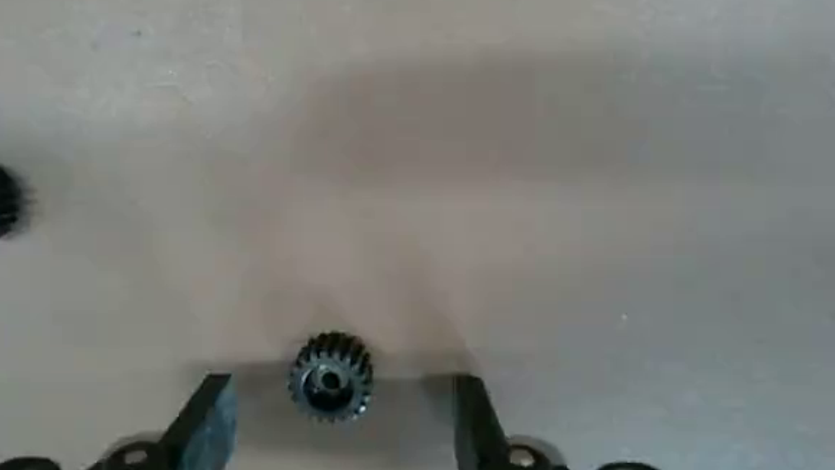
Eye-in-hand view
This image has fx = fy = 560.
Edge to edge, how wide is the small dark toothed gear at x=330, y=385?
2.1 cm

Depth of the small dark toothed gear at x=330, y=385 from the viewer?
14.9 cm

